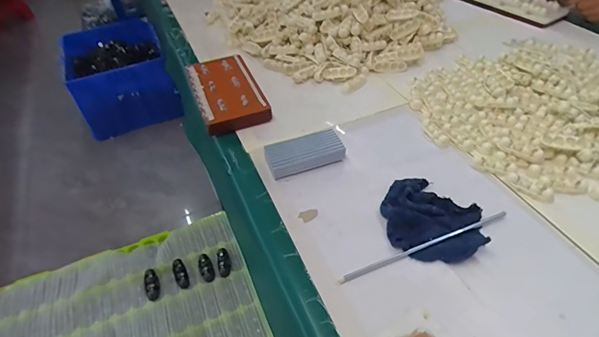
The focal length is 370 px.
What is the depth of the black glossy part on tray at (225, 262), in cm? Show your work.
Opposite edges: (222, 247), (225, 277)
Real size ≈ 6.0 cm
Apparent size = √((225 − 222)² + (277 − 247)²) = 30 px
Distance from the camera = focal length × real size ÷ apparent size = 370 × 6.0 ÷ 30 = 74.0 cm
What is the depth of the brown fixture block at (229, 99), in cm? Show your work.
Opposite edges: (216, 58), (240, 129)
Real size ≈ 14.3 cm
Apparent size = √((240 − 216)² + (129 − 58)²) = 75 px
Distance from the camera = focal length × real size ÷ apparent size = 370 × 14.3 ÷ 75 = 70.5 cm
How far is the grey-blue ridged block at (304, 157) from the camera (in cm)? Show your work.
Opposite edges: (267, 164), (342, 142)
Real size ≈ 12.1 cm
Apparent size = √((342 − 267)² + (164 − 142)²) = 78 px
Distance from the camera = focal length × real size ÷ apparent size = 370 × 12.1 ÷ 78 = 57.4 cm
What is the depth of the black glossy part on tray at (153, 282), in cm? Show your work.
Opposite edges: (150, 268), (154, 301)
Real size ≈ 6.3 cm
Apparent size = √((154 − 150)² + (301 − 268)²) = 33 px
Distance from the camera = focal length × real size ÷ apparent size = 370 × 6.3 ÷ 33 = 70.6 cm
